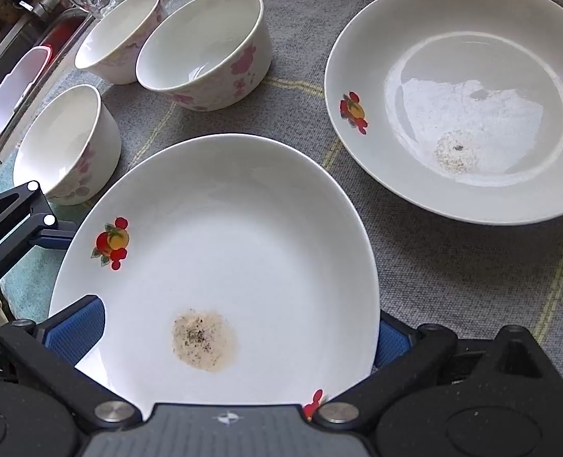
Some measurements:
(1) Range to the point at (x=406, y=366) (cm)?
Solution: ~7.4 centimetres.
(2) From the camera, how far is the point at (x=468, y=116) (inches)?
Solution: ~7.5 inches.
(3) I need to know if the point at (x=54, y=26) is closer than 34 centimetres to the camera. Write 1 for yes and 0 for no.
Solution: 0
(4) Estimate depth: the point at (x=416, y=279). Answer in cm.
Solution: ~17.5 centimetres.
